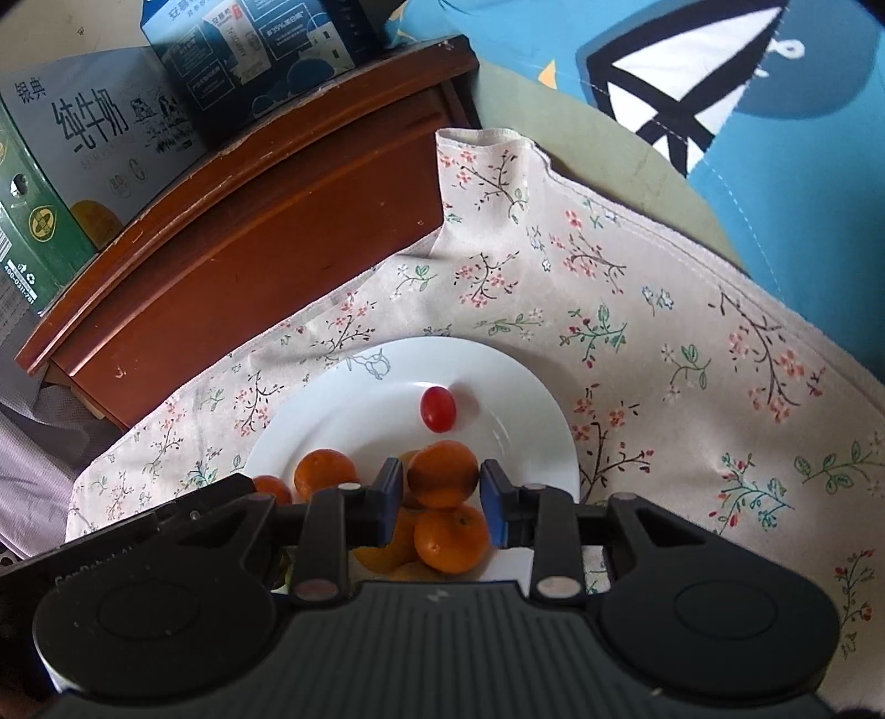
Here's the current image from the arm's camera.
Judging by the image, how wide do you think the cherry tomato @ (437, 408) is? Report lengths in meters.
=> Approx. 0.020m.
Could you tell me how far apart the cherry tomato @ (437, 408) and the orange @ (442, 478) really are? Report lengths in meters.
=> Approx. 0.090m.
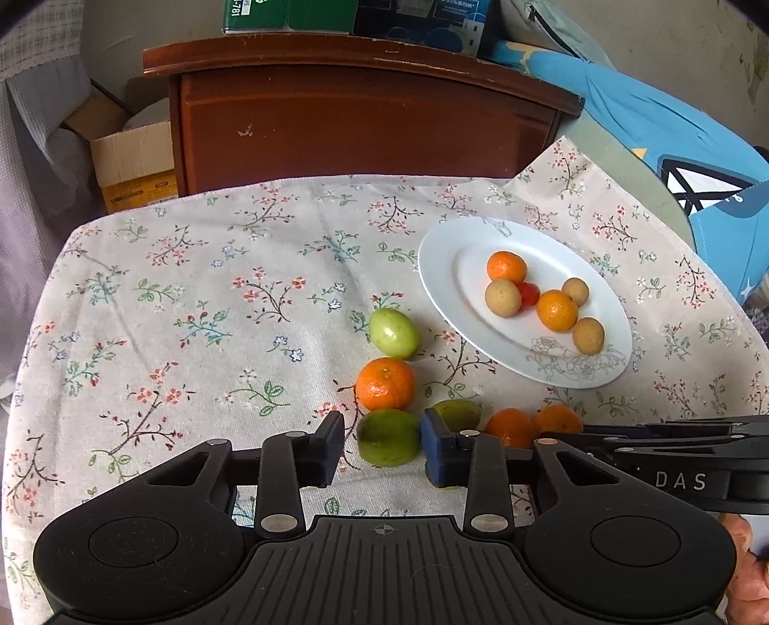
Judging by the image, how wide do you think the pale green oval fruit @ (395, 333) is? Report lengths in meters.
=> Approx. 0.036m.
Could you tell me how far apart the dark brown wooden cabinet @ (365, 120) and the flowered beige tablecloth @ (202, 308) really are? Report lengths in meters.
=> Approx. 0.241m.
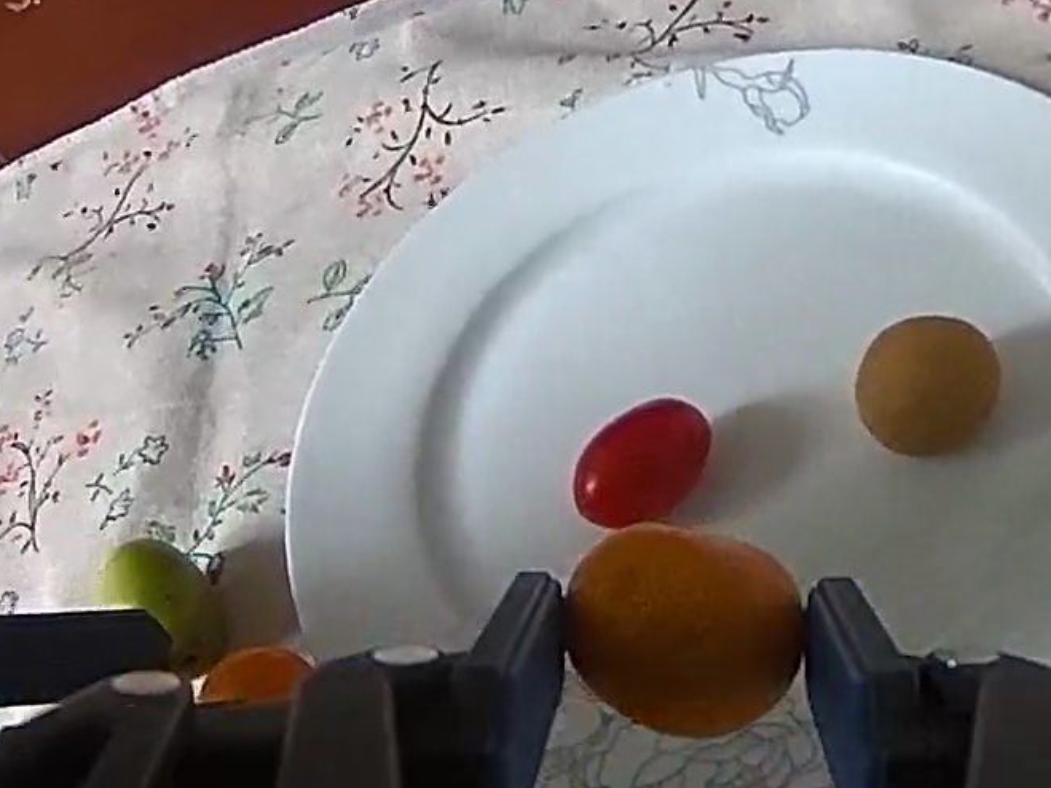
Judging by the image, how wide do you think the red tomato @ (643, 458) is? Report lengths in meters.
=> Approx. 0.031m.
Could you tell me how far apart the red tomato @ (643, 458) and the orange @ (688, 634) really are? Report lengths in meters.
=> Approx. 0.098m.
